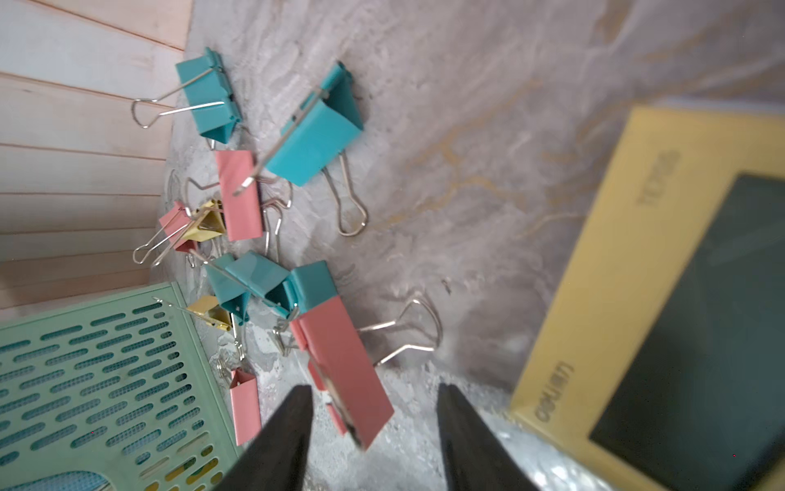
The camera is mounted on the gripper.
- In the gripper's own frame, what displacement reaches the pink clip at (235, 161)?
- 0.086 meters to the left, 0.055 meters up and 0.105 meters forward
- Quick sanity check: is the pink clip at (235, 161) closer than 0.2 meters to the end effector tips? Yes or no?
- Yes
